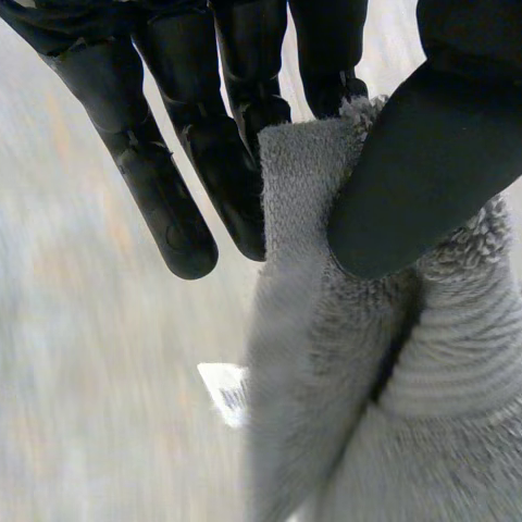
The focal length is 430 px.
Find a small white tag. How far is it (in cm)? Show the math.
Position in the image: (223, 380)
Edge pixels: (221, 363), (221, 417)
Size in the image = 417 - 363 = 54 px
Actual size ≈ 6.9 cm
Distance from the camera = focal length · actual size / size in the image = 430 · 6.9 / 54 = 54.9 cm
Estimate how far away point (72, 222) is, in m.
0.570
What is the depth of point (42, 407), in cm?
53.7
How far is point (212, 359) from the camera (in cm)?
56.9
